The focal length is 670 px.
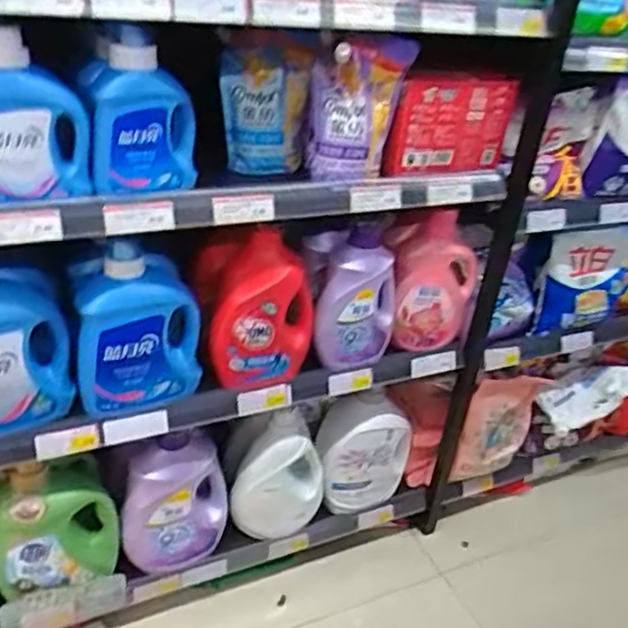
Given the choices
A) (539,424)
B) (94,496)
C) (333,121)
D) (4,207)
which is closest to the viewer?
(4,207)

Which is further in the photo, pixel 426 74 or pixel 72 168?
pixel 426 74

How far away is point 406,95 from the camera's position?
1125 millimetres

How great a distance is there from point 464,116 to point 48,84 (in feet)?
2.218

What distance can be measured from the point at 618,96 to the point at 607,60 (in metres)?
0.084

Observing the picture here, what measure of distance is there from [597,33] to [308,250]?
621 millimetres

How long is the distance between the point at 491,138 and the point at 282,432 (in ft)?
2.207

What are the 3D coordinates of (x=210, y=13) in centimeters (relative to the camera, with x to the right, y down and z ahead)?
(-12.9, -37.5, 83.9)

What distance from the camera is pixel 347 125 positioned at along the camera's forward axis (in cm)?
103.1

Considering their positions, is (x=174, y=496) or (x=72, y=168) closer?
(x=72, y=168)

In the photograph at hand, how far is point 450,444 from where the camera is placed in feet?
5.114

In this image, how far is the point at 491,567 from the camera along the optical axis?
1646mm

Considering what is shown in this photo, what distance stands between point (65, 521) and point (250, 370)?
419mm

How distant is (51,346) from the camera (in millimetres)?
1043

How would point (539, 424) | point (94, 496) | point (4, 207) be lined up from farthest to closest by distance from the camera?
point (539, 424)
point (94, 496)
point (4, 207)

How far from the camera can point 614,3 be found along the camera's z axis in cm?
112.0

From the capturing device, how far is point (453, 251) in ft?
4.220

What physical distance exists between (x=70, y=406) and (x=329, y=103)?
63.2 centimetres

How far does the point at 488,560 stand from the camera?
164.2 centimetres

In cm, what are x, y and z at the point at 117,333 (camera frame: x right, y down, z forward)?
(-30.6, 3.0, 104.9)

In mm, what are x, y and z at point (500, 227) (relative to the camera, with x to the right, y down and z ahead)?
(380, -176, 1370)

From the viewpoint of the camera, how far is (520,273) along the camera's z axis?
1.488 metres

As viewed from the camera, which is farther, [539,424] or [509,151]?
[539,424]
